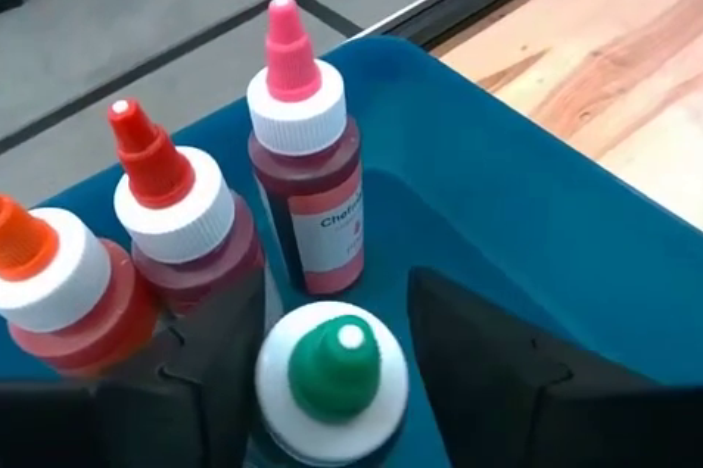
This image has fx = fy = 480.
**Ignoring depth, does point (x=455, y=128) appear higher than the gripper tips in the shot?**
yes

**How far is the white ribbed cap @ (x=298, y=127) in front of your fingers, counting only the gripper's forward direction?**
29 mm

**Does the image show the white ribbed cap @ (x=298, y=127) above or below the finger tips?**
above

